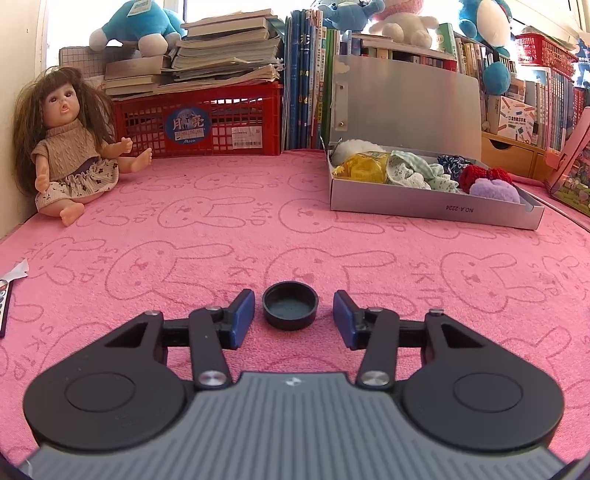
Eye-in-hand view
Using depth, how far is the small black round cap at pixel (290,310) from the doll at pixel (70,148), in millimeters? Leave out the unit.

396

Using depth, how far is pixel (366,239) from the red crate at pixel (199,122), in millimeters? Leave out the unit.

422

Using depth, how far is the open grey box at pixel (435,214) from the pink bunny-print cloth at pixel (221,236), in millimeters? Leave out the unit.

227

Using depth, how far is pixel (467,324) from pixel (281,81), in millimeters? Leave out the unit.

484

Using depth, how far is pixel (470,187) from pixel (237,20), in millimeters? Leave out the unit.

486

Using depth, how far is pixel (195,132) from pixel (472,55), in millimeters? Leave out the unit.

653

